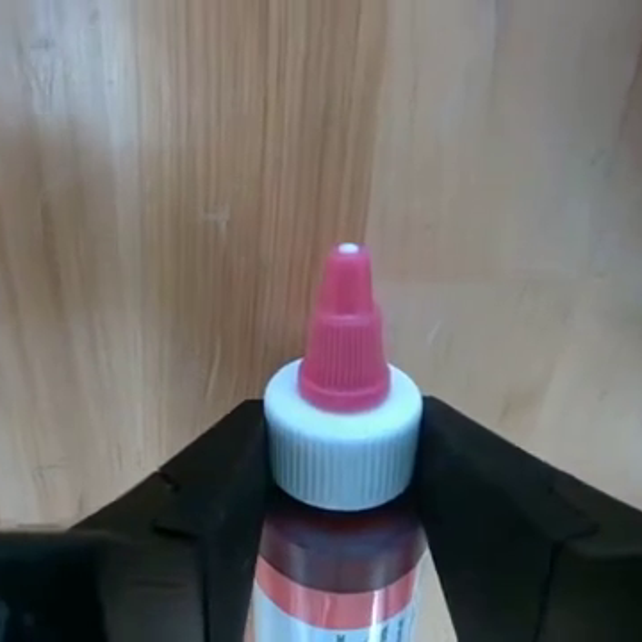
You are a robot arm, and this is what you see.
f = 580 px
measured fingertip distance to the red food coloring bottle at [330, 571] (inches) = 1.0
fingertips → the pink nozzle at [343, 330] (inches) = 1.1
